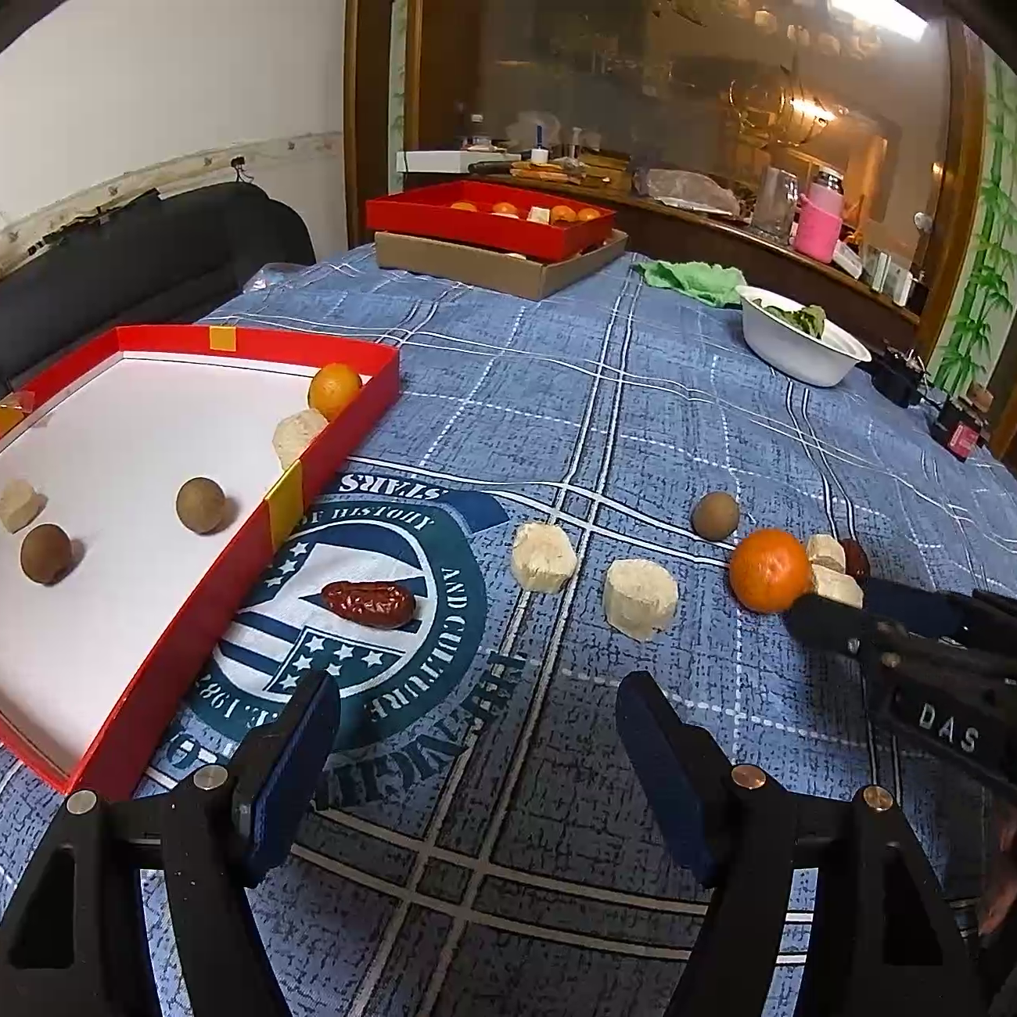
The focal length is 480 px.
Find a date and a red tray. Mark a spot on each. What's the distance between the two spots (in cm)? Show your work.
Date: pixel (378, 605), depth ≈ 15.6 cm
Red tray: pixel (421, 213), depth ≈ 41.4 cm
Gap across the image ≈ 37.7 cm
Depth gap = 41.4 - 15.6 = 25.8 cm
Distance = sqrt(gap across the image^2 + depth gap^2) = sqrt(37.7^2 + 25.8^2) = 45.7 cm
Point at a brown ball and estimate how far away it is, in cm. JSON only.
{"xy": [199, 503], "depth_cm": 17.1}
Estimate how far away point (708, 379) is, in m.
0.317
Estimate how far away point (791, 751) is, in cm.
13.3
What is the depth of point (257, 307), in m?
0.367
